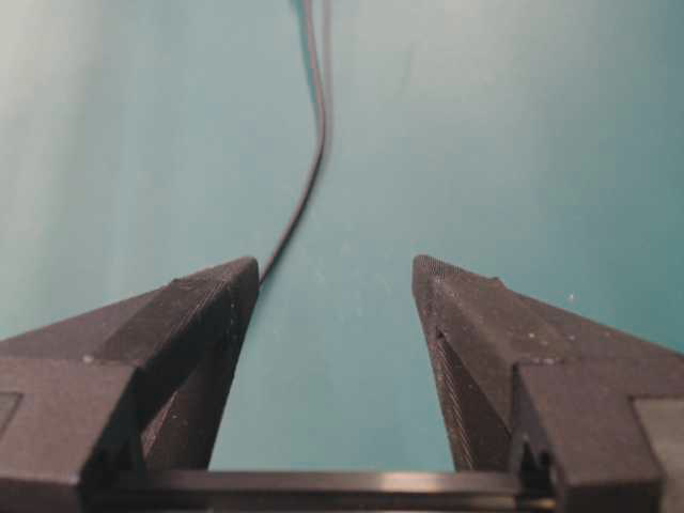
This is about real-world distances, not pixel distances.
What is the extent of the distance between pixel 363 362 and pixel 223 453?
0.225ft

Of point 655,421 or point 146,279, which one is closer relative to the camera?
point 655,421

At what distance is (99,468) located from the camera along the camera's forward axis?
69mm

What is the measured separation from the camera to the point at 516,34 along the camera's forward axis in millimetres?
409

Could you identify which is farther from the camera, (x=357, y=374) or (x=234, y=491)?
(x=357, y=374)

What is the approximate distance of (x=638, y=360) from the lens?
0.277 ft

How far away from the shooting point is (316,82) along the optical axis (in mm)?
387

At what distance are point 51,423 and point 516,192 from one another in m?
0.299

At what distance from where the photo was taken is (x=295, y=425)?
283 millimetres

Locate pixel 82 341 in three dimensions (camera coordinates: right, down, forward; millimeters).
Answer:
(-32, 9, 87)

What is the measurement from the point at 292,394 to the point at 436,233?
103 mm

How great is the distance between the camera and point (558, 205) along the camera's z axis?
1.100ft

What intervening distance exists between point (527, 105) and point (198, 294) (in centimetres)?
30.5

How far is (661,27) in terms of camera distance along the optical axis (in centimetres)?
40.6

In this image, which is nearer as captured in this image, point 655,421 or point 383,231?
point 655,421

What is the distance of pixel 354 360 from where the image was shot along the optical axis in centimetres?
29.6

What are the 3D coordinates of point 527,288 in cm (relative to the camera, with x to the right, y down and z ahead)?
(8.5, 1.0, 31.0)

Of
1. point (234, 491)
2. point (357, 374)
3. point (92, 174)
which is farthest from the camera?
point (92, 174)

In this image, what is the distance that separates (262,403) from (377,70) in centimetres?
20.7

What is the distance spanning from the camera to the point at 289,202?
343mm

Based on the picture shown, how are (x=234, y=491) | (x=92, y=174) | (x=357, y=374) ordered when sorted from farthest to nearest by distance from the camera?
(x=92, y=174), (x=357, y=374), (x=234, y=491)

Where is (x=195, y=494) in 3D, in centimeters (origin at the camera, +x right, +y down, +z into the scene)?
(-1.5, 2.3, 7.1)

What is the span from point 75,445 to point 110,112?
1.139 feet
